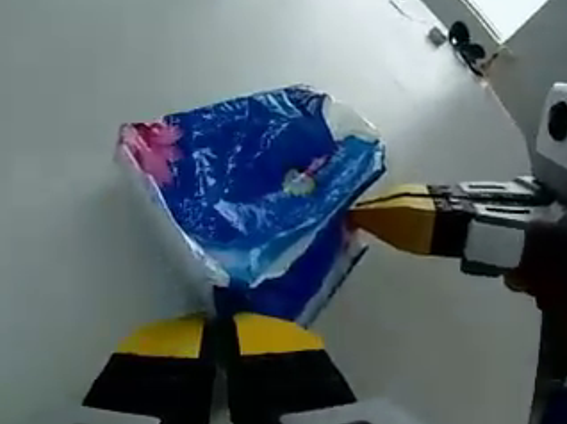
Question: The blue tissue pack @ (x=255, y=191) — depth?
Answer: approximately 0.142 m

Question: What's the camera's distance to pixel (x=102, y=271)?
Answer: approximately 0.129 m

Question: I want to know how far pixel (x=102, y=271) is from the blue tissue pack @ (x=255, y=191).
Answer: approximately 0.066 m

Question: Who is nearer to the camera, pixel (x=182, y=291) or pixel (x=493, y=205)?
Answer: pixel (x=182, y=291)

